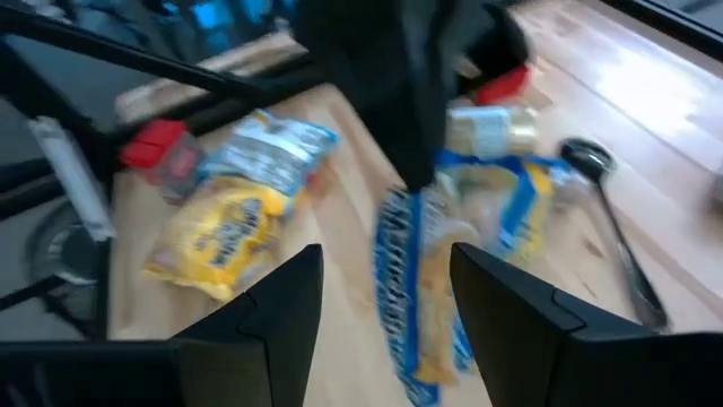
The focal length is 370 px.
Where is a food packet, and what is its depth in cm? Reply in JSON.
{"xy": [209, 254], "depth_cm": 34.0}
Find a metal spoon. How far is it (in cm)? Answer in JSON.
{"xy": [585, 156], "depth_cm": 36.6}
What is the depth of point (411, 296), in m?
0.142
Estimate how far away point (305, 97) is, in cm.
52.1
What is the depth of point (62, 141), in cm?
42.7
